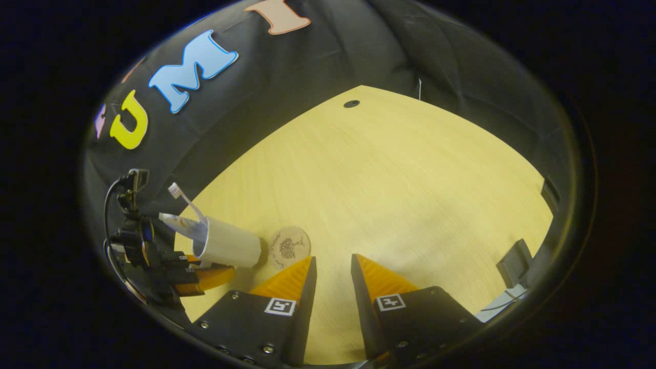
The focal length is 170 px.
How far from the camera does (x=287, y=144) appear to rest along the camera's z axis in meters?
0.49

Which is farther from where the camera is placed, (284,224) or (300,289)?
(284,224)

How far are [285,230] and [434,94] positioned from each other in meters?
0.75

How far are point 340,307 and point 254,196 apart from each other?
1.165 ft

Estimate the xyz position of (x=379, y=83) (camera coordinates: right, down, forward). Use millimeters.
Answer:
(224, -523, 560)

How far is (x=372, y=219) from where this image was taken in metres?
0.24

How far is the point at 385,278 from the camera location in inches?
3.81

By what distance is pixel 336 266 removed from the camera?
22.3cm

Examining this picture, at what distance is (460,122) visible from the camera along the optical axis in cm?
26.5

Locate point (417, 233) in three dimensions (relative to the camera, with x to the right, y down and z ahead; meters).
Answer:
(0.126, 0.073, 0.200)

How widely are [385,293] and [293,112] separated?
673 mm

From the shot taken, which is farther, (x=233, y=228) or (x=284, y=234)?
(x=284, y=234)

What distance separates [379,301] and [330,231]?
198 mm

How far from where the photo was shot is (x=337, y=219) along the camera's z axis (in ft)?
0.89

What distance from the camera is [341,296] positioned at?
0.19 m

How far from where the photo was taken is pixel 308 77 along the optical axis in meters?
0.48

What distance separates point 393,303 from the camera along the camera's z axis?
0.201ft

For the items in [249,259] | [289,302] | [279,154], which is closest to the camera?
[289,302]

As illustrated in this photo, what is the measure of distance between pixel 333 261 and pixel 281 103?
604 mm

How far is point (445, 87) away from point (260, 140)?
773mm

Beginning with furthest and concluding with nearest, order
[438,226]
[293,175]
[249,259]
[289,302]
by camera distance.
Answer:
[293,175], [249,259], [438,226], [289,302]

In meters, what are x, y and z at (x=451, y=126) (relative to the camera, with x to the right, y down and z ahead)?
(0.277, -0.158, 0.270)
